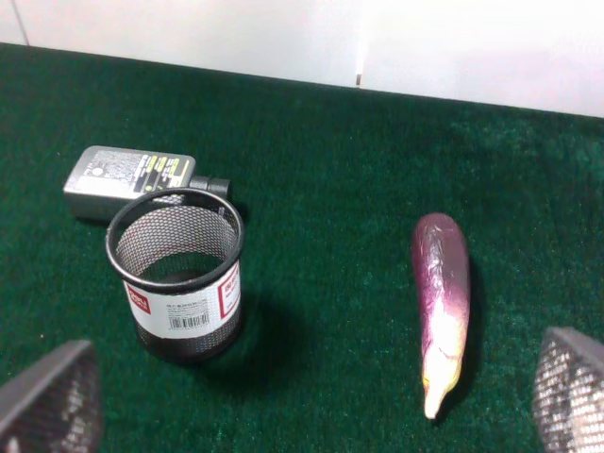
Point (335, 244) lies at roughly 50.6 centimetres from the camera.
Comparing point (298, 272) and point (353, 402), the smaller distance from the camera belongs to point (353, 402).
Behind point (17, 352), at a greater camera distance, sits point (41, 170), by 12.9 centimetres.
